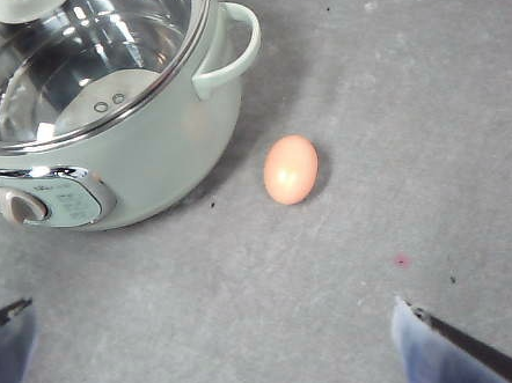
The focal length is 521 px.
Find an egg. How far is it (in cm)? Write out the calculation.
Position in the image: (292, 169)
Opposite edges: (291, 134), (291, 203)
Size in the image = 203 - 134 = 69 px
Real size: about 5.6 cm
Depth = focal length * real size / size in the image = 521 * 5.6 / 69 = 42.3 cm
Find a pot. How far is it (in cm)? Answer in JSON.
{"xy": [148, 156], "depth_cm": 36.4}
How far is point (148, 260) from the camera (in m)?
0.430
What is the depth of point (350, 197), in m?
0.420
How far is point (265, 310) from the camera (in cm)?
39.3
